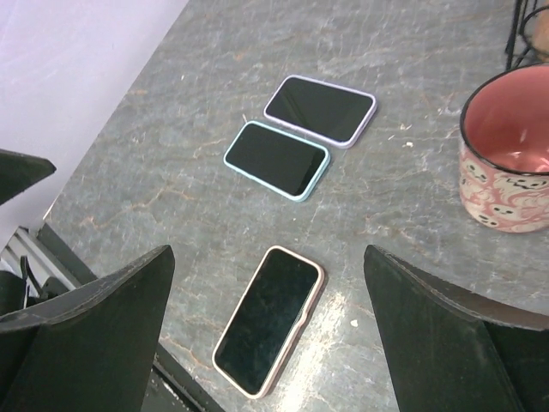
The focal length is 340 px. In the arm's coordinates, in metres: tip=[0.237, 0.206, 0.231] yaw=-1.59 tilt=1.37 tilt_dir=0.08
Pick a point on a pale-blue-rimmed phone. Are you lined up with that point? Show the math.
Pale-blue-rimmed phone: at (288, 163)
Where the gripper would land, going straight down: (372, 321)
Offset right in the image ≈ -0.074 m
Offset up in the image ≈ 0.196 m
Image right, in the arm's axes = (cos(yaw), sin(yaw)) = (cos(-1.59), sin(-1.59)) = (-0.019, -1.000)
Image up, in the arm's axes = (-sin(yaw), cos(yaw)) = (1.000, -0.019)
Move = offset right · image right + offset up · image up = -0.074 · (-0.019, -1.000) + 0.196 · (1.000, -0.019) = (0.197, 0.070) m
Target = tip + move = (0.237, 0.206) + (0.197, 0.070) = (0.434, 0.276) m
Distance to move = √(0.197² + 0.070²) = 0.209 m
Lined up (within 0.02 m)? 0.209 ≥ 0.02, so no
